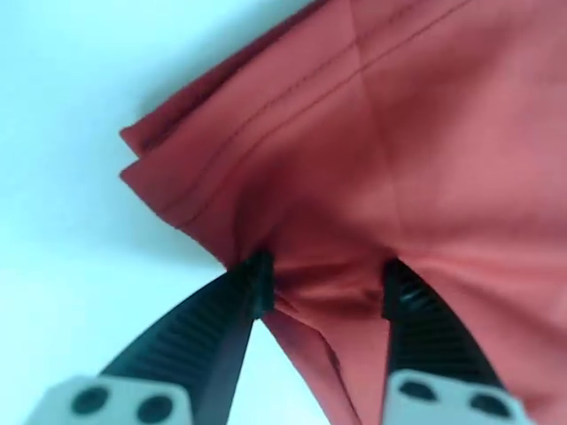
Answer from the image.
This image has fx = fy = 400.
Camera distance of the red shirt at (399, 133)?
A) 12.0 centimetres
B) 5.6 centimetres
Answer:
A)
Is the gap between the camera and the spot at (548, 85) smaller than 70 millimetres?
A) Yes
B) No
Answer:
B)
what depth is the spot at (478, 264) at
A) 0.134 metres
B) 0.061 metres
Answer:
A)
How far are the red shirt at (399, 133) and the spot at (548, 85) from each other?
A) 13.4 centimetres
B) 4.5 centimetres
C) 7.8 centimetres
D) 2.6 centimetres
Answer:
B)
